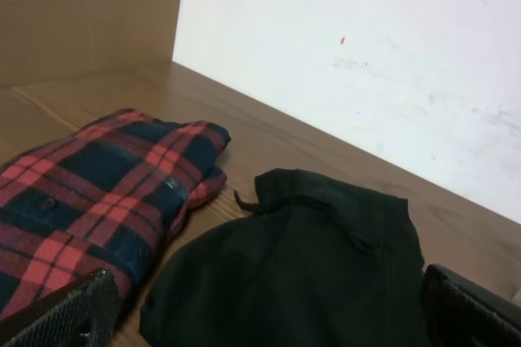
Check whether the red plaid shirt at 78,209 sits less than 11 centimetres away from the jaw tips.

no

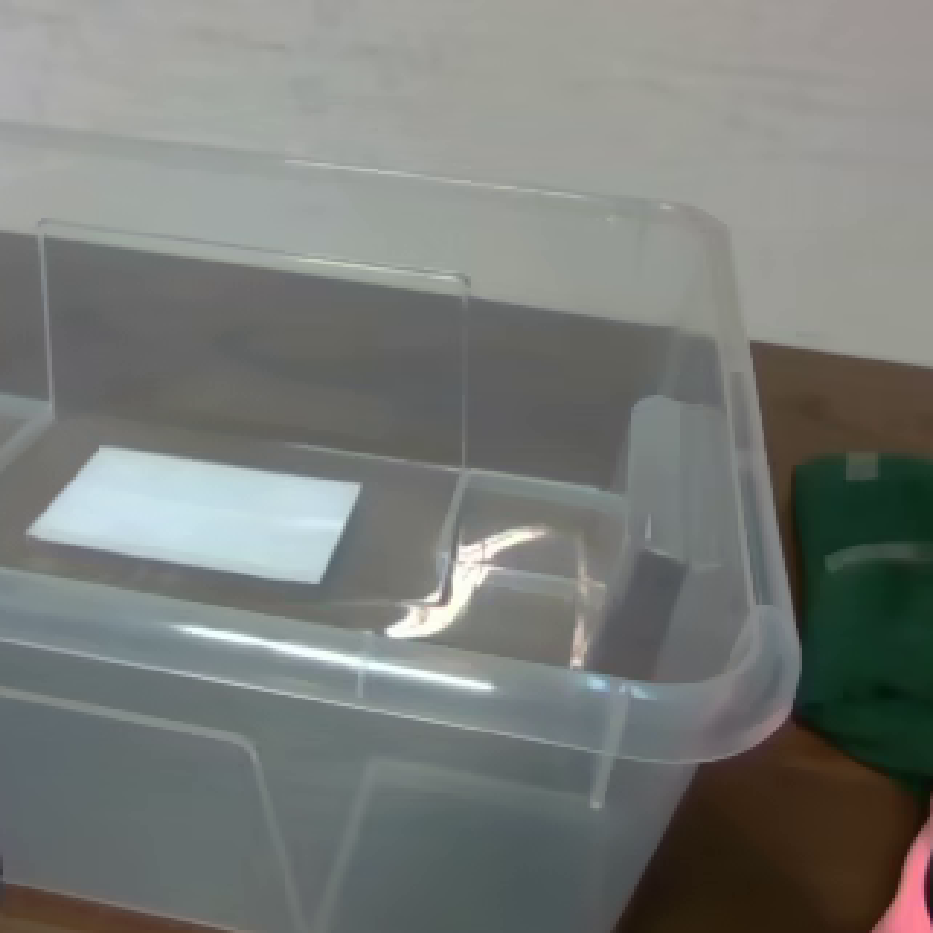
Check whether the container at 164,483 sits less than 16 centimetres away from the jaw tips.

no

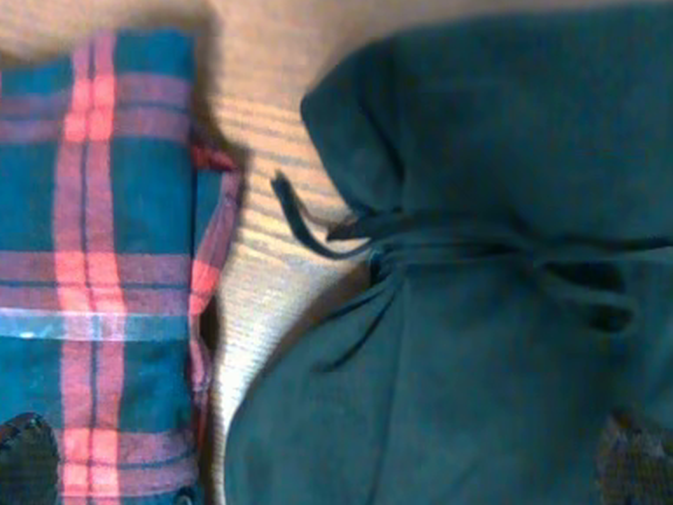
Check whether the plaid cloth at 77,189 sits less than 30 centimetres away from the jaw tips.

yes

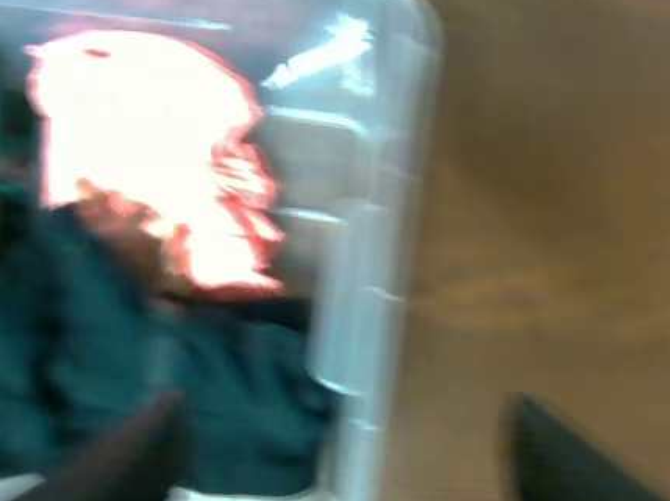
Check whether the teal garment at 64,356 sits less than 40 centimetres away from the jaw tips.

yes

